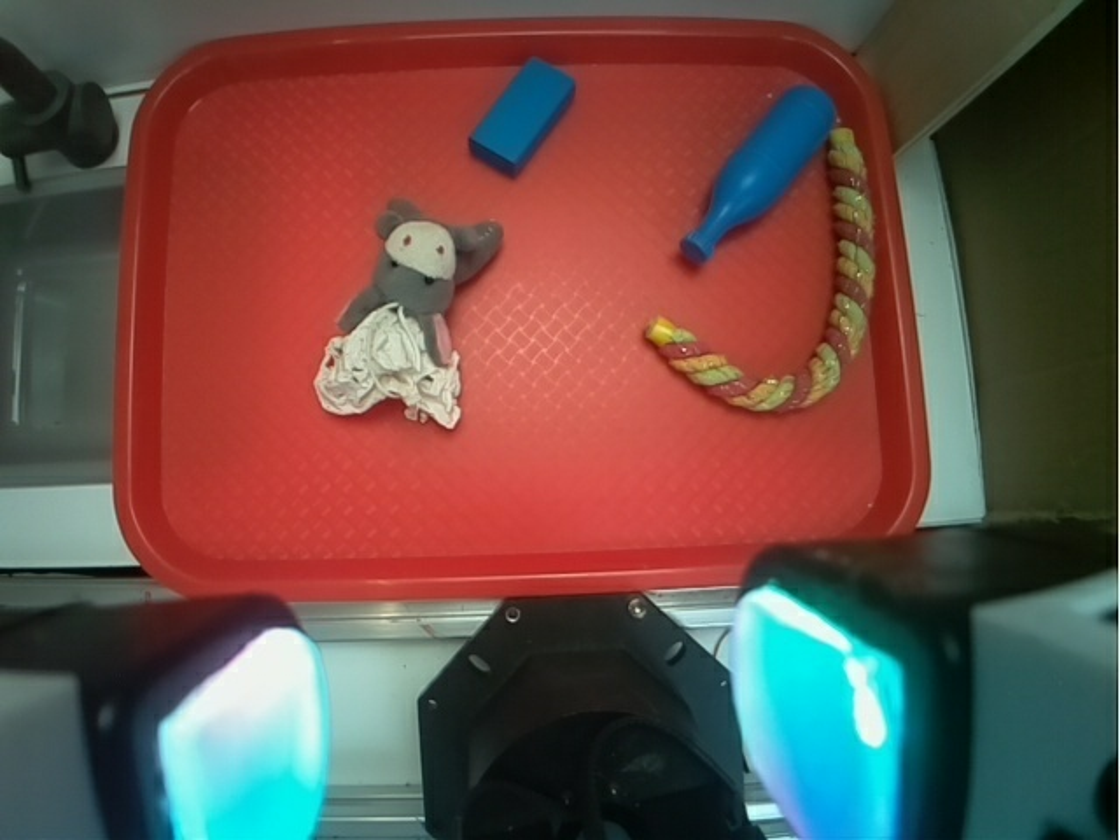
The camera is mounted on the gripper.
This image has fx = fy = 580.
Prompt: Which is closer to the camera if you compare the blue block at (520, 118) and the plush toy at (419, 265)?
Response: the plush toy

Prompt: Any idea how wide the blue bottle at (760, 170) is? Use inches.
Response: 1.3 inches

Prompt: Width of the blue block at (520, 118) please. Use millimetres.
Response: 31 millimetres

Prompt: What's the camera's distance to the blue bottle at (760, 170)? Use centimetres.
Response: 27.4 centimetres

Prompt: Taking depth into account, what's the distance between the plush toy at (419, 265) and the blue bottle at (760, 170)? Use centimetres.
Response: 17.1 centimetres

